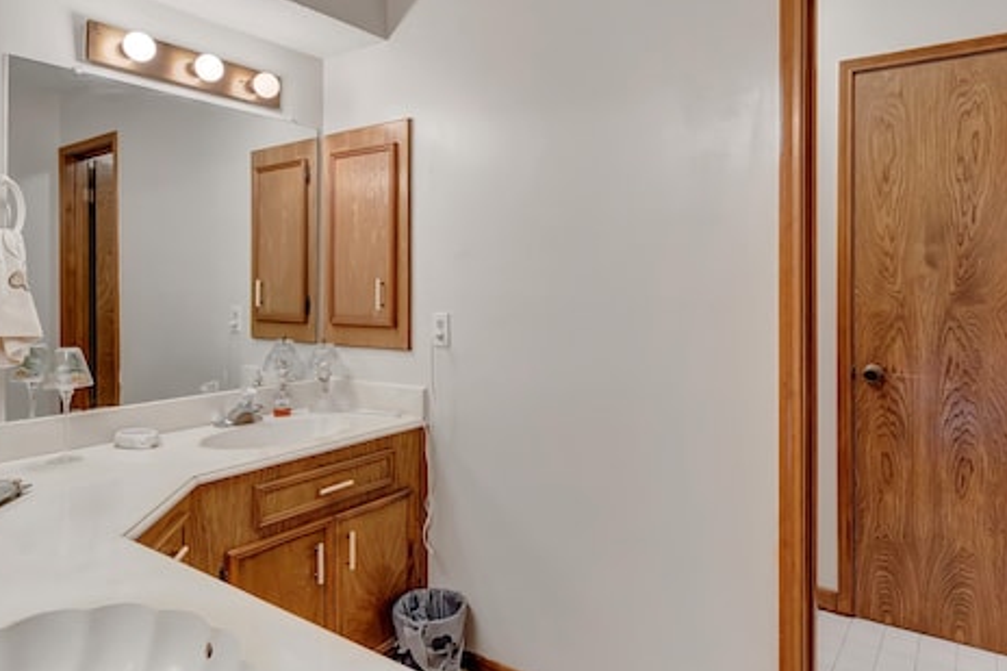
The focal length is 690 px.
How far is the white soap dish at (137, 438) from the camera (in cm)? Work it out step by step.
Edge pixels: (113, 438), (161, 438)
True size ≈ 14.0 cm
Apparent size = 161 − 113 = 48 px
Distance from the camera = focal length × true size / apparent size = 690 × 14.0 / 48 = 201.2 cm
